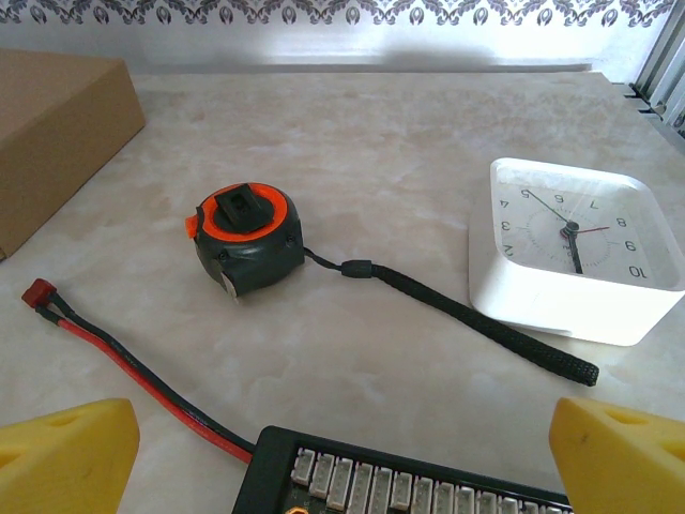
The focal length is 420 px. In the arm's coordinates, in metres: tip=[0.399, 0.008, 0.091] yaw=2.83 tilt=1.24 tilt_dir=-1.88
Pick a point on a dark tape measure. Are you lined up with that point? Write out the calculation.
Dark tape measure: at (248, 237)
Spot straight below the gripper: (348, 503)
Gap right in the image ≈ -0.046 m
Gap up in the image ≈ 0.109 m
Image right, in the arm's axes = (cos(yaw), sin(yaw)) = (cos(2.83), sin(2.83)) = (-0.952, 0.307)
Image up, in the arm's axes = (-sin(yaw), cos(yaw)) = (-0.307, -0.952)
Move = gap right * image right + gap up * image up = -0.046 * (-0.952, 0.307) + 0.109 * (-0.307, -0.952) = (0.010, -0.118) m
New position = tip + move = (0.399, 0.008) + (0.010, -0.118) = (0.409, -0.110) m
Length of the move = sqrt(0.010^2 + (-0.118)^2) = 0.118 m
Lined up (within 0.02 m)? 0.118 >= 0.02, so no
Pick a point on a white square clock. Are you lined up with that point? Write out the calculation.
White square clock: at (583, 250)
Spot straight below the gripper: (348, 503)
Gap right in the image ≈ 0.113 m
Gap up in the image ≈ 0.100 m
Image right, in the arm's axes = (cos(yaw), sin(yaw)) = (cos(2.83), sin(2.83)) = (-0.952, 0.307)
Image up, in the arm's axes = (-sin(yaw), cos(yaw)) = (-0.307, -0.952)
Move = gap right * image right + gap up * image up = 0.113 * (-0.952, 0.307) + 0.100 * (-0.307, -0.952) = (-0.138, -0.061) m
New position = tip + move = (0.399, 0.008) + (-0.138, -0.061) = (0.261, -0.053) m
Length of the move = sqrt((-0.138)^2 + (-0.061)^2) = 0.151 m
Lined up (within 0.02 m)? 0.151 >= 0.02, so no
